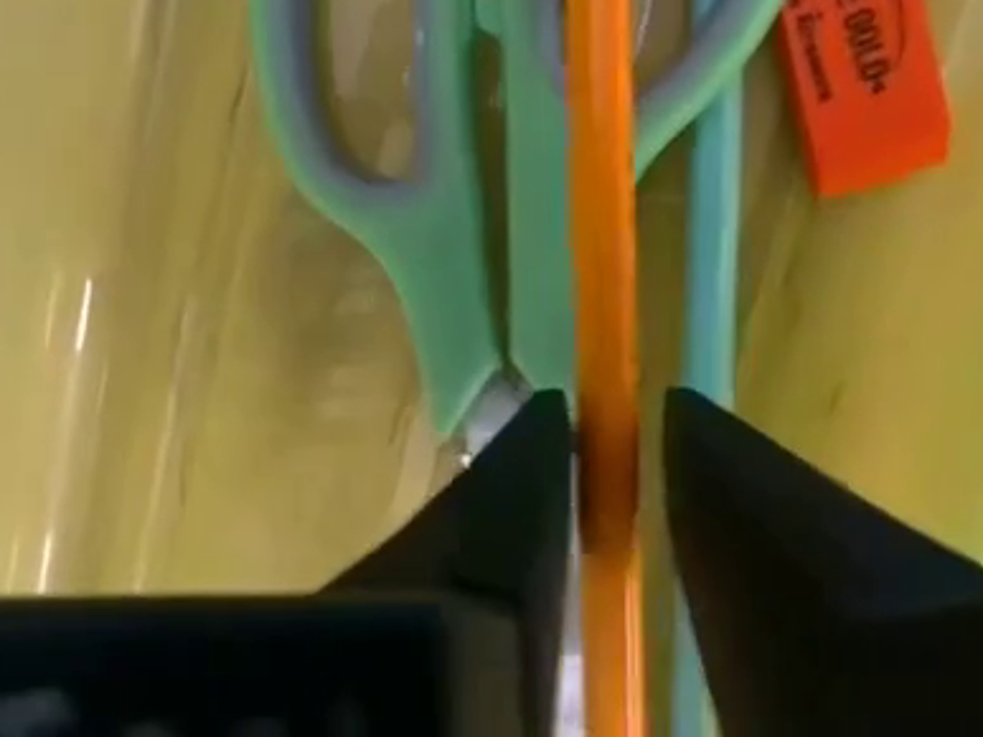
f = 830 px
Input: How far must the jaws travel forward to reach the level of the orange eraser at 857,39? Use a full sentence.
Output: The approach depth from the fingertips to the orange eraser at 857,39 is about 27mm.
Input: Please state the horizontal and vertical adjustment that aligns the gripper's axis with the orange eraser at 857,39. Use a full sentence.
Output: Pointing the fingers straight at the orange eraser at 857,39 calls for a shift of 34mm to the right and 47mm up.
